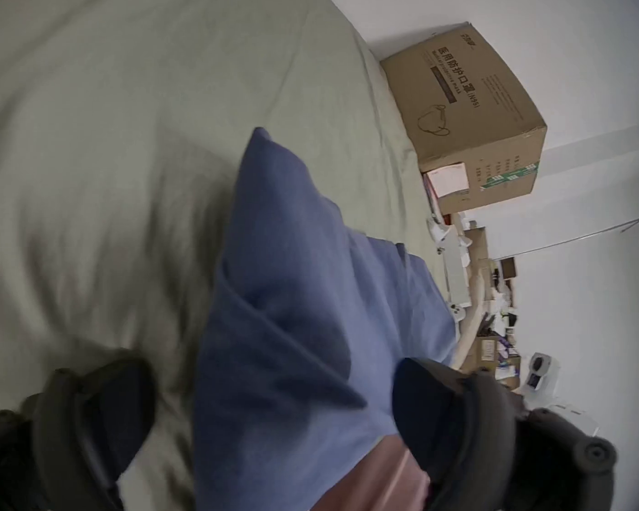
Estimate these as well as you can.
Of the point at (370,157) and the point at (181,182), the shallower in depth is the point at (181,182).
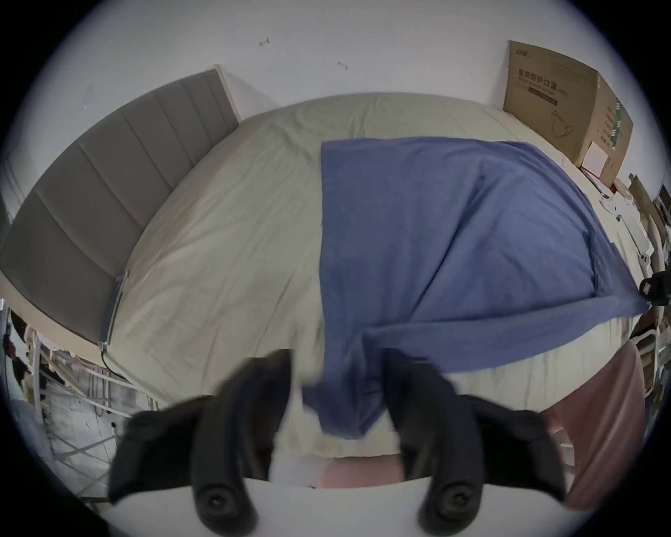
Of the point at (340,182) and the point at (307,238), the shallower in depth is the point at (307,238).
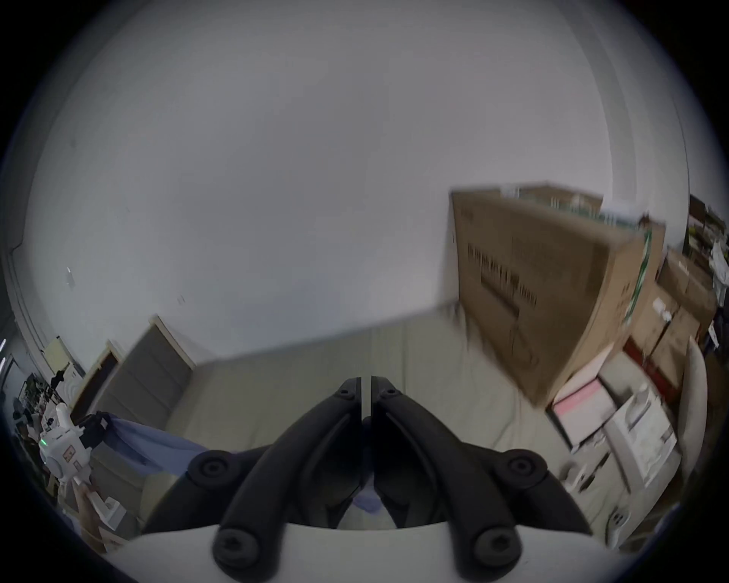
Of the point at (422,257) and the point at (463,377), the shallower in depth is the point at (463,377).
